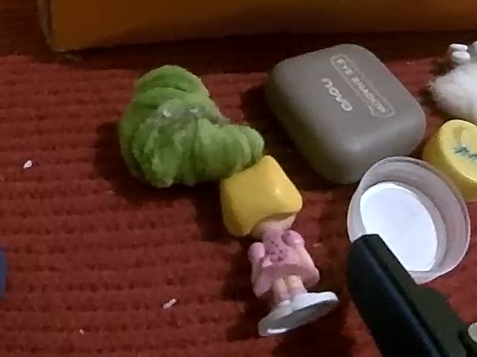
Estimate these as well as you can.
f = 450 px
1. Hit the white jar lid from its left side, as seen in the image: would it move toward the picture's middle?
No.
2. To move the view from the white jar lid over to the green plush, should the camera pan right or left?
Left.
3. Claim one: the green plush sits left of the yellow cap at (461,158). Claim two: the green plush sits right of the yellow cap at (461,158). Which claim is true, the second claim or the first claim?
The first claim.
